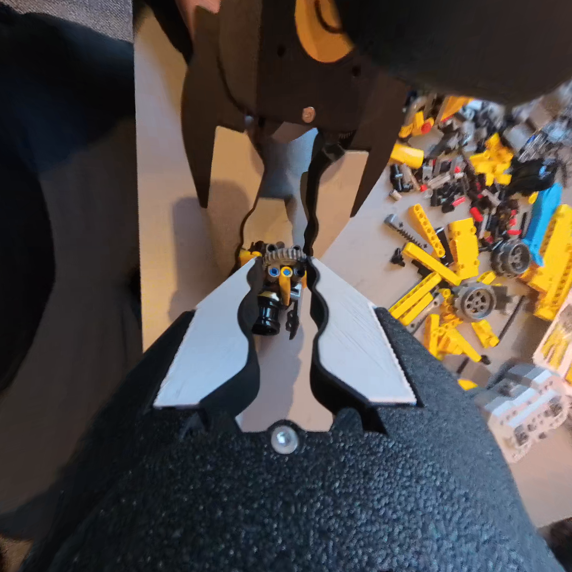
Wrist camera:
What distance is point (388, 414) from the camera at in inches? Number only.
2.4

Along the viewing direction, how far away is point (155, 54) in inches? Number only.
6.5

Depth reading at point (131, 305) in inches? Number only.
10.5

